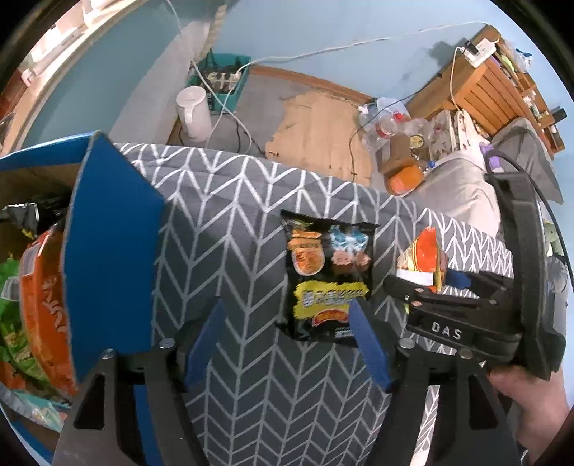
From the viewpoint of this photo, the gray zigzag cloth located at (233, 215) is 18 cm away.
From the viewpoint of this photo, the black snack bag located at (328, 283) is 16 cm away.
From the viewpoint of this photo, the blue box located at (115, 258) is 10 cm away.
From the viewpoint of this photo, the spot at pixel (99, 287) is 8 cm away.
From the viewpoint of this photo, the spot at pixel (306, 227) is 17 cm away.
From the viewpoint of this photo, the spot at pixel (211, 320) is 9 cm away.
